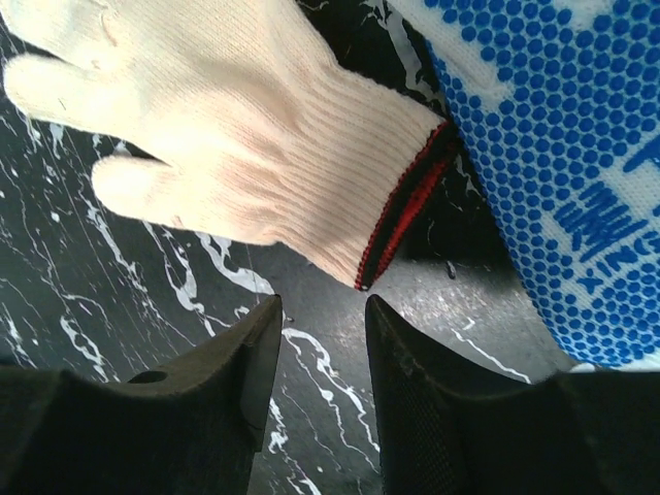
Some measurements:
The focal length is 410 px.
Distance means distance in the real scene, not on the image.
direct distance the spot at pixel (350, 129)–the spot at pixel (570, 199) - 70 mm.
distance the spot at pixel (217, 28) to the spot at pixel (490, 264) - 131 mm.
straight-line distance the spot at pixel (358, 466) to the spot at pixel (596, 218) - 177 mm.
the spot at pixel (635, 126) distance to camera - 104 mm.
